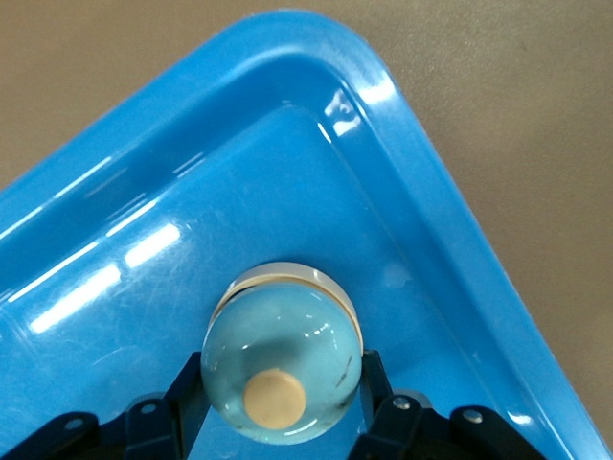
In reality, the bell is 5.6 centimetres wide.
